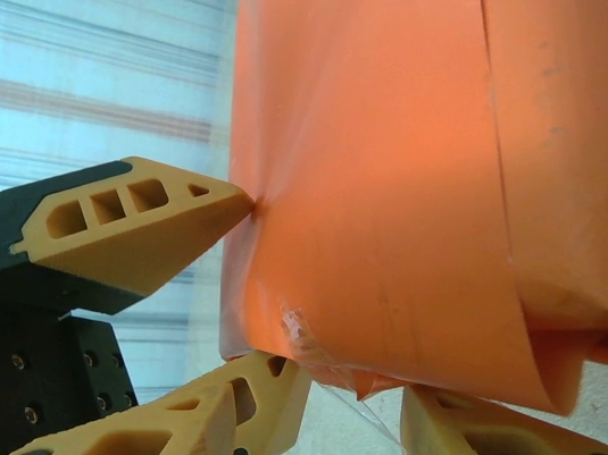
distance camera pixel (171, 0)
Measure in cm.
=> It's 67 cm away.
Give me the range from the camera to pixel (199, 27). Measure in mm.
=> The camera is 683 mm from pixel (199, 27).
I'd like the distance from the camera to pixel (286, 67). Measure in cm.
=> Looks like 12 cm.
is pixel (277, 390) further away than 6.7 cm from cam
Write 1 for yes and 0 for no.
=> 1
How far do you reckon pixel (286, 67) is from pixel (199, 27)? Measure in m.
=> I get 0.64 m.
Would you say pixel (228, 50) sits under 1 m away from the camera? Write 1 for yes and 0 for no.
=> 1
